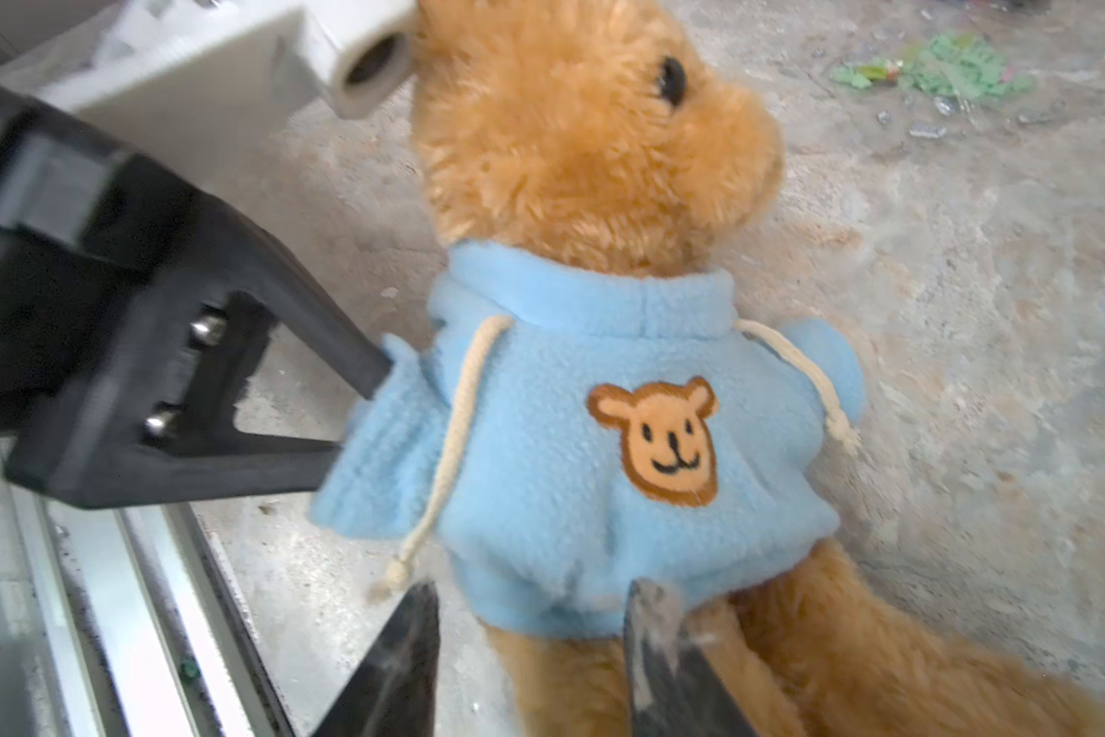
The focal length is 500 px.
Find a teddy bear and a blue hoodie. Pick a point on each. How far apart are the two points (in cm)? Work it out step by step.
Teddy bear: at (600, 434), depth ≈ 12.5 cm
Blue hoodie: at (645, 437), depth ≈ 12.7 cm
Difference in the image plane ≈ 1.2 cm
Depth difference = 12.7 - 12.5 = 0.2 cm
Total distance = √(difference in the image plane² + depth difference²) = √(1.2² + 0.2²) = 1.2 cm
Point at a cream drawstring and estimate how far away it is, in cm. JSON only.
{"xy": [466, 393], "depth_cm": 12.6}
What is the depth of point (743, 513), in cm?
12.6
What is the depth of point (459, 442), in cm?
12.3
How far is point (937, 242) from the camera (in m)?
0.251
